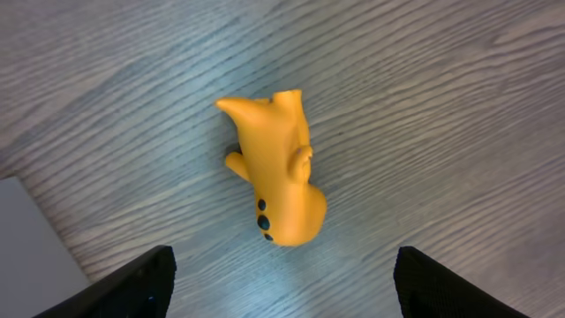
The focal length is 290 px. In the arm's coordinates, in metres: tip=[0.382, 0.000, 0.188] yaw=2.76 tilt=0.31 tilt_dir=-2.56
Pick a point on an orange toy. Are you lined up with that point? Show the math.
Orange toy: at (275, 172)
Going straight down, the gripper lands at: (247, 168)
Offset right in the image ≈ 0.021 m
Offset up in the image ≈ -0.001 m
Image right, in the arm's axes = (cos(yaw), sin(yaw)) = (cos(2.76), sin(2.76)) = (-0.928, 0.372)
Image up, in the arm's axes = (-sin(yaw), cos(yaw)) = (-0.372, -0.928)
Move = offset right × image right + offset up × image up = 0.021 × (-0.928, 0.372) + (-0.001) × (-0.372, -0.928) = (-0.019, 0.009) m
New position = tip + move = (0.382, 0.000) + (-0.019, 0.009) = (0.363, 0.009) m
Distance to move = √((-0.019)² + 0.009²) = 0.021 m
Lined up (within 0.02 m)? 0.021 ≥ 0.02, so no
